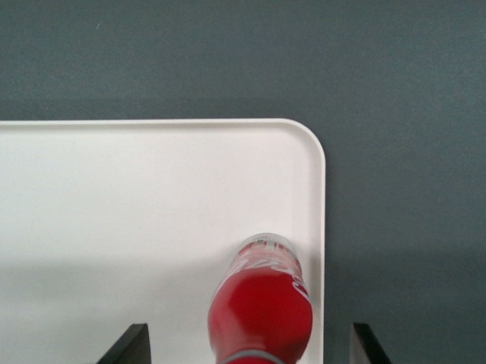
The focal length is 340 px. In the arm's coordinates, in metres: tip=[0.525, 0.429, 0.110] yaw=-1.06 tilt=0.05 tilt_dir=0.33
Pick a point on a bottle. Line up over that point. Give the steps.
Bottle: pixel (259, 321)
Spot straight below the gripper: (247, 330)
Error right in the picture ≈ 0.006 m
Error up in the picture ≈ 0.011 m
Picture right, in the arm's axes = (cos(yaw), sin(yaw)) = (cos(-1.06), sin(-1.06)) = (0.489, -0.872)
Picture up, in the arm's axes = (-sin(yaw), cos(yaw)) = (0.872, 0.489)
Move = error right · picture right + error up · picture up = 0.006 · (0.489, -0.872) + 0.011 · (0.872, 0.489) = (0.013, 0.000) m
New position = tip + move = (0.525, 0.429) + (0.013, 0.000) = (0.538, 0.429) m
Length of the move = √(0.013² + 0.000²) = 0.013 m
Lined up to begin with (within 0.02 m)? 0.013 < 0.02, so yes
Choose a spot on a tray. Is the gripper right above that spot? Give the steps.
Tray: pixel (115, 221)
Spot straight below the gripper: (247, 330)
Error right in the picture ≈ -0.112 m
Error up in the picture ≈ 0.039 m
Picture right, in the arm's axes = (cos(yaw), sin(yaw)) = (cos(-1.06), sin(-1.06)) = (0.489, -0.872)
Picture up, in the arm's axes = (-sin(yaw), cos(yaw)) = (0.872, 0.489)
Move = error right · picture right + error up · picture up = -0.112 · (0.489, -0.872) + 0.039 · (0.872, 0.489) = (-0.021, 0.117) m
New position = tip + move = (0.525, 0.429) + (-0.021, 0.117) = (0.504, 0.546) m
Length of the move = √((-0.021)² + 0.117²) = 0.119 m
Lined up (within 0.02 m)? 0.119 ≥ 0.02, so no
